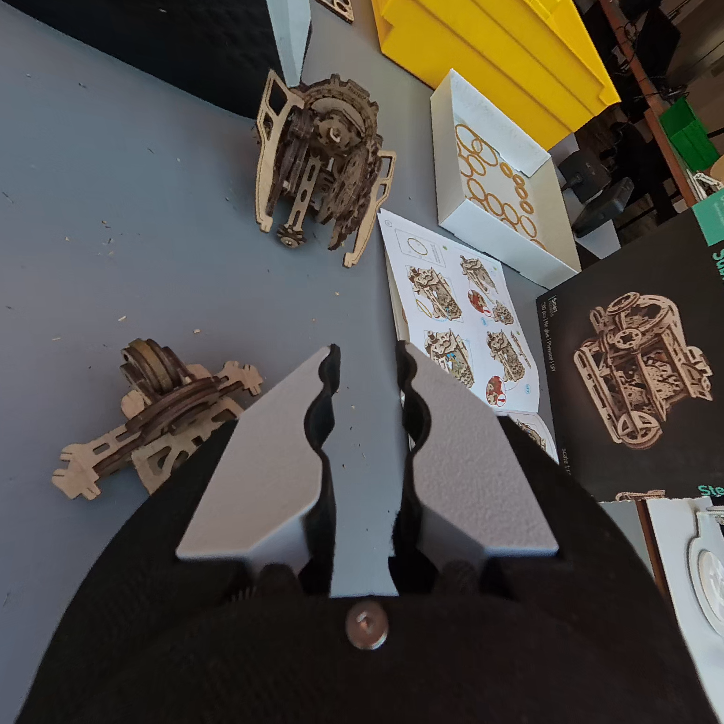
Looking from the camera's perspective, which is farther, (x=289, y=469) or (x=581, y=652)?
(x=289, y=469)

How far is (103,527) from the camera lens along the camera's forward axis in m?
0.13

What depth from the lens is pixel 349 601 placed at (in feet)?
0.17

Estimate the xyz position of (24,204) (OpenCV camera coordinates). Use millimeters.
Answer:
(-140, -65, 155)

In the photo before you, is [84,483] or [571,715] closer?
[571,715]

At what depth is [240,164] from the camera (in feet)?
0.73

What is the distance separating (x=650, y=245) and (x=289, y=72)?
0.28 metres

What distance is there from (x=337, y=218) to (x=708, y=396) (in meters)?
0.25

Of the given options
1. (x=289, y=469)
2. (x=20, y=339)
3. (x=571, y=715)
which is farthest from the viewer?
(x=20, y=339)

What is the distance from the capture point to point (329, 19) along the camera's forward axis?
0.34 m

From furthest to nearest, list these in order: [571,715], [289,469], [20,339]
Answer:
[20,339]
[289,469]
[571,715]

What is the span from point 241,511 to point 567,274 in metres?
0.39

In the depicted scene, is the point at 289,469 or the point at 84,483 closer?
the point at 289,469

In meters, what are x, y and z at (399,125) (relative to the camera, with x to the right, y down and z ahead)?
(0.036, -0.220, 0.341)

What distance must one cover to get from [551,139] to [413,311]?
0.41m

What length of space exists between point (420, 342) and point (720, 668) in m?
0.40

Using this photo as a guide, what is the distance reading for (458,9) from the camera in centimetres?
33.6

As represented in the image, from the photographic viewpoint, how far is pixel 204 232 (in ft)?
0.64

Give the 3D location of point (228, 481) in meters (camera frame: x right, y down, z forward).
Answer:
(-0.029, 0.026, 0.077)

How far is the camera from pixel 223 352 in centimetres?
17.5

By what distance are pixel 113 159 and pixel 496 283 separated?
28.1 cm

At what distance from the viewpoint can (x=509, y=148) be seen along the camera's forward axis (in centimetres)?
43.4

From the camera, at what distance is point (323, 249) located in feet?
0.77
